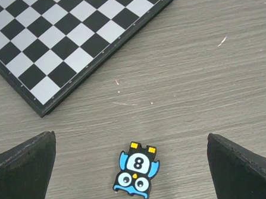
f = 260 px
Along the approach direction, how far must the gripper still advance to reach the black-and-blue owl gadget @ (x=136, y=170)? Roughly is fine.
0.07 m
